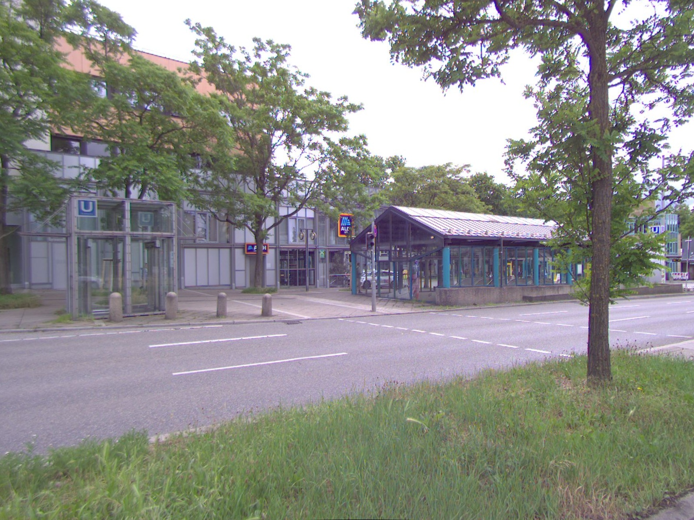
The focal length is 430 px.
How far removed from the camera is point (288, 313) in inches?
565

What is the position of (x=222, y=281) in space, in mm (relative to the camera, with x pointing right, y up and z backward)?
(-8479, -1446, -29508)

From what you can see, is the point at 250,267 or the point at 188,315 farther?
the point at 250,267

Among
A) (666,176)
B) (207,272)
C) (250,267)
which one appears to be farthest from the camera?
(250,267)

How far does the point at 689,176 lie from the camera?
13.1 ft

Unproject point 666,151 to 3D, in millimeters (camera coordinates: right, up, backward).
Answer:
(3626, 1184, -4708)

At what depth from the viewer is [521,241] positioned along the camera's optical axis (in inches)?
918

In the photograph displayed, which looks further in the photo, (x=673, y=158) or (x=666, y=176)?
(x=666, y=176)

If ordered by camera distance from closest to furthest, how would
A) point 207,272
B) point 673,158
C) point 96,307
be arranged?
point 673,158 → point 96,307 → point 207,272

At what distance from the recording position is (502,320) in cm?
1236

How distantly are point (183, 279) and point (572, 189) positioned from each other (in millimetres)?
27080

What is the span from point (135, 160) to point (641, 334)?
1695cm

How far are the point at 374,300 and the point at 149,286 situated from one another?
9262 mm

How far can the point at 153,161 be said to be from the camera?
1547 centimetres

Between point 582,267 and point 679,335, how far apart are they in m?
6.24

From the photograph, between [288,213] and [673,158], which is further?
[288,213]

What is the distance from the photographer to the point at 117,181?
15.8 meters

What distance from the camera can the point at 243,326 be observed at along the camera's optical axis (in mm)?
11661

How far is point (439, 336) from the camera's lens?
362 inches

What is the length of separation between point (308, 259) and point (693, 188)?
98.5ft

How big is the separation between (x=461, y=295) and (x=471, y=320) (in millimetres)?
6885

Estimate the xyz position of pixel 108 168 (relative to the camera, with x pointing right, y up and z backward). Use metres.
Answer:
(-8.03, 2.96, -14.74)

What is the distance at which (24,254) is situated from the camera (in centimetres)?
2351
